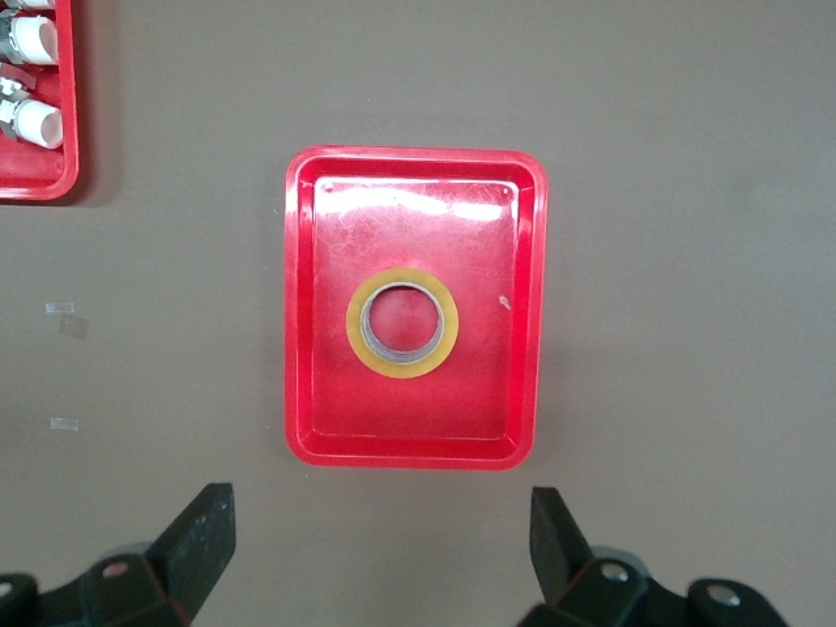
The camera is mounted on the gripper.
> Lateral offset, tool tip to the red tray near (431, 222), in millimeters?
25 mm to the right or so.
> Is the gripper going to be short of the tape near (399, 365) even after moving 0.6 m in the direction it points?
No.
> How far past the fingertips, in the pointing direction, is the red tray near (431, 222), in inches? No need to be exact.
15 in along the approach axis.
